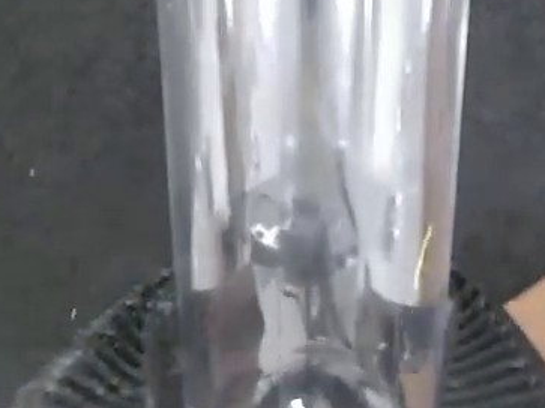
Please report the distance between the lens and the point at (x=12, y=320). Give it in cm. A rough figure will do.
Answer:
The estimated depth of the point at (x=12, y=320) from the camera is 15 centimetres.
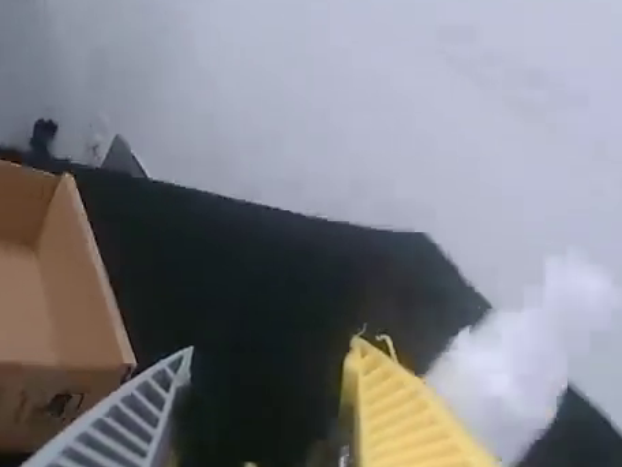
Please report the distance between the lens and the point at (x=122, y=292). Give it in cm. A rough figure will do.
Answer:
The estimated depth of the point at (x=122, y=292) from the camera is 39 centimetres.
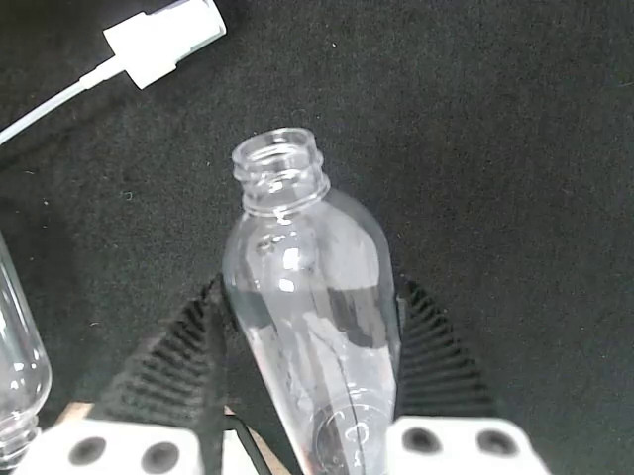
Please report the distance between the lens and the point at (x=626, y=22). Give it in cm. A rough figure will do.
Answer:
The estimated depth of the point at (x=626, y=22) from the camera is 20 centimetres.
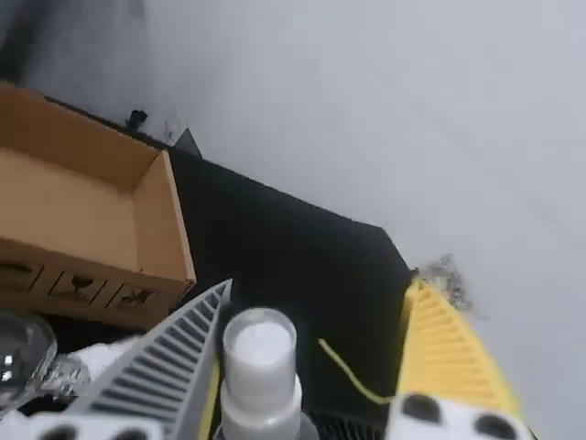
Please report the distance between the lens and the white pump cap at (x=261, y=362). Give it in cm. A rough figure will do.
Answer:
The estimated depth of the white pump cap at (x=261, y=362) from the camera is 11 centimetres.
